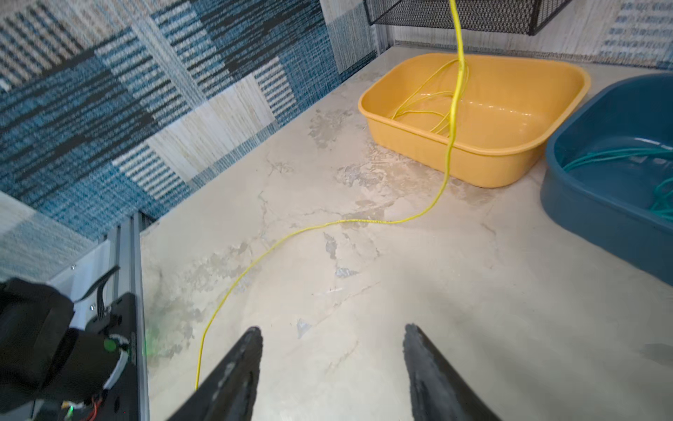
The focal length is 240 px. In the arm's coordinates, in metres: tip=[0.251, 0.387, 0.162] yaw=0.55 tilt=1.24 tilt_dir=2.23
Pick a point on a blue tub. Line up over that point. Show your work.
Blue tub: pixel (597, 199)
Spot straight below the gripper: (384, 395)
Offset right in the picture ≈ 0.182 m
Offset up in the picture ≈ 0.092 m
Picture right, in the arm's axes = (cos(yaw), sin(yaw)) = (cos(0.55), sin(0.55)) = (0.853, 0.523)
Picture up, in the arm's axes = (-sin(yaw), cos(yaw)) = (-0.523, 0.853)
Move = offset right × picture right + offset up × picture up = 0.182 × (0.853, 0.523) + 0.092 × (-0.523, 0.853) = (0.107, 0.174) m
New position = tip + move = (0.251, 0.387) + (0.107, 0.174) = (0.358, 0.561) m
Distance to move = √(0.107² + 0.174²) = 0.204 m
Lined up to begin with (within 0.02 m)? 0.204 ≥ 0.02, so no
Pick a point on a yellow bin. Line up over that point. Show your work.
Yellow bin: pixel (522, 95)
Spot straight below the gripper: (384, 395)
Offset right in the picture ≈ 0.234 m
Offset up in the picture ≈ 0.281 m
Picture right, in the arm's axes = (cos(yaw), sin(yaw)) = (cos(0.55), sin(0.55)) = (0.853, 0.523)
Picture up, in the arm's axes = (-sin(yaw), cos(yaw)) = (-0.523, 0.853)
Move = offset right × picture right + offset up × picture up = 0.234 × (0.853, 0.523) + 0.281 × (-0.523, 0.853) = (0.053, 0.362) m
New position = tip + move = (0.251, 0.387) + (0.053, 0.362) = (0.304, 0.749) m
Distance to move = √(0.053² + 0.362²) = 0.366 m
Lined up to begin with (within 0.02 m)? 0.366 ≥ 0.02, so no
